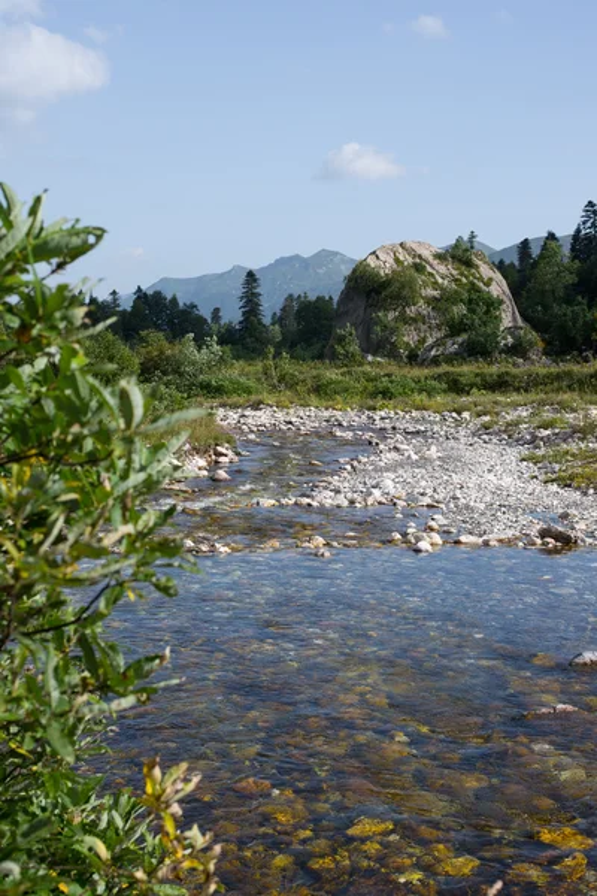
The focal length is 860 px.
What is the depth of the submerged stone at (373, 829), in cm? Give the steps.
Endpoints: (348, 828), (394, 828)
Physical size: about 26.9 cm
Size in pixels = 394 - 348 = 46 px
Depth = focal length * physical size / size in pixels = 860 * 26.9 / 46 = 502.9 cm
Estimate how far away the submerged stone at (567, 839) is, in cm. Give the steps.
Endpoints: (535, 837), (592, 840)
Physical size: about 32.7 cm
Size in pixels = sqrt((592 - 535)^2 + (840 - 837)^2) = 57 px
Depth = focal length * physical size / size in pixels = 860 * 32.7 / 57 = 493.4 cm
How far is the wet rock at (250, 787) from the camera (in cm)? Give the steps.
Endpoints: (234, 786), (271, 786)
Physical size: about 23.7 cm
Size in pixels = 271 - 234 = 37 px
Depth = focal length * physical size / size in pixels = 860 * 23.7 / 37 = 550.9 cm
